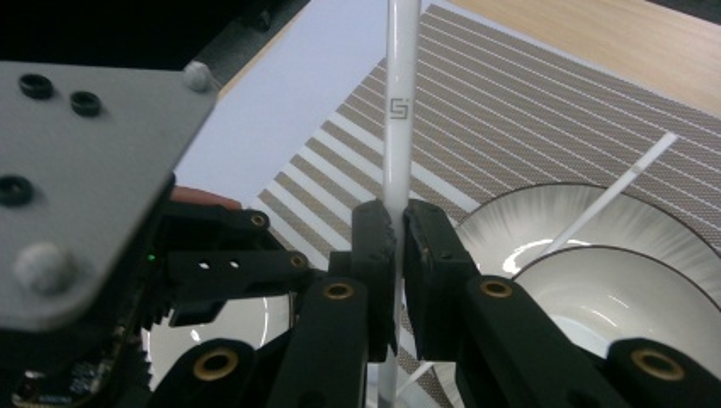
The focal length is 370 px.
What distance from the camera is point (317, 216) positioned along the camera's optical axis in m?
0.332

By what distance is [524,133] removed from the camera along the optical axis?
0.306 meters

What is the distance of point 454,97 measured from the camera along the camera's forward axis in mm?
336

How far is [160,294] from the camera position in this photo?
0.112 meters

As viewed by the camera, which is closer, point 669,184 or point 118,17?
point 669,184

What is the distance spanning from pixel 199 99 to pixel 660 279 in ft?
0.766

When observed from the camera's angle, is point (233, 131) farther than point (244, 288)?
Yes

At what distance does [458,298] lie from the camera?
0.076 metres

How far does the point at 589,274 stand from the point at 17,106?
0.851 feet

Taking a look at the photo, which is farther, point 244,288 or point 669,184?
point 669,184

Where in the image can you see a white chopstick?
[400, 94]

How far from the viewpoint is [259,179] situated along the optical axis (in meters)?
0.363

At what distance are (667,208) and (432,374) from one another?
0.204 m

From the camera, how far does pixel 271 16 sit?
4.675 feet

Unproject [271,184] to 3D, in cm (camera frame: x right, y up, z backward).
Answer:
(-8.5, 2.0, -35.7)

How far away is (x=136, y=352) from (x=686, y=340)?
25.5cm

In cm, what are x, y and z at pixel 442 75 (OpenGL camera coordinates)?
(7.9, 12.2, -34.7)

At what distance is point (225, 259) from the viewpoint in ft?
0.414
